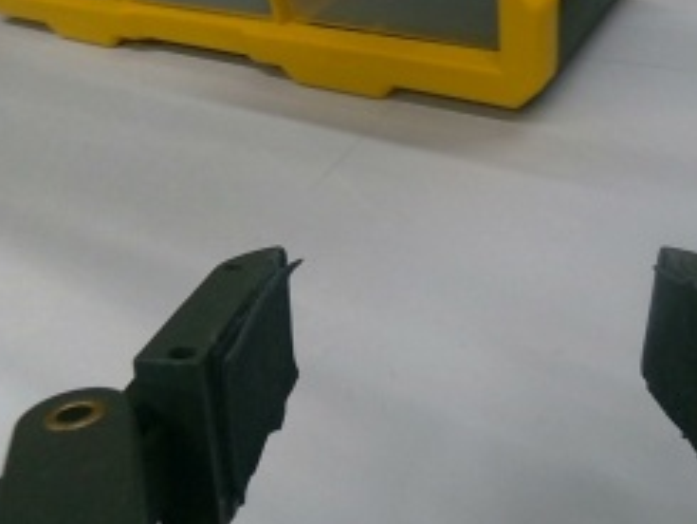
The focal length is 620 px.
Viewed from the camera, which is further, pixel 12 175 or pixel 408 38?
pixel 12 175

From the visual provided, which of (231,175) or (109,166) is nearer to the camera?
(231,175)

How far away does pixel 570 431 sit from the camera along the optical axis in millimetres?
152

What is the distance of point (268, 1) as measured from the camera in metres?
0.302

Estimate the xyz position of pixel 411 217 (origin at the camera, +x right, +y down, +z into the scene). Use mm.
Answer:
(23, -16, 224)

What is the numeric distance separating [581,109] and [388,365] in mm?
148

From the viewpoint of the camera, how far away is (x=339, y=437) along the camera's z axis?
165 millimetres

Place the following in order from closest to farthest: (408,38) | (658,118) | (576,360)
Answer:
(576,360) → (658,118) → (408,38)

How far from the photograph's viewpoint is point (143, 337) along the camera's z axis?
20.5 cm

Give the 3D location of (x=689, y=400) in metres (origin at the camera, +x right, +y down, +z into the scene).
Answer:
(0.051, 0.020, 0.086)

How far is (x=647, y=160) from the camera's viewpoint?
22.2 centimetres

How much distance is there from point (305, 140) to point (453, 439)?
0.521 ft

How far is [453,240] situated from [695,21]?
19.5 centimetres

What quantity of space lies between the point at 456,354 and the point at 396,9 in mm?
160

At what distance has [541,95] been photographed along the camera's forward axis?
266 millimetres

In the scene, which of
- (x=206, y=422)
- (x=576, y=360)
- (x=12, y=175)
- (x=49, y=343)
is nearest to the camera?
(x=206, y=422)

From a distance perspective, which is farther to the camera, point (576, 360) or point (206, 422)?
point (576, 360)

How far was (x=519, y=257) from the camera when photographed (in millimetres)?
199

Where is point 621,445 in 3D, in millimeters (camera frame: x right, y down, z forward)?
(68, 46, 147)

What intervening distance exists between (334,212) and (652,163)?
120 millimetres

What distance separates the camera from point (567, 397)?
0.522 ft

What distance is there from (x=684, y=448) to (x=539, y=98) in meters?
0.170

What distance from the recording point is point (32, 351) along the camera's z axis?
210 mm
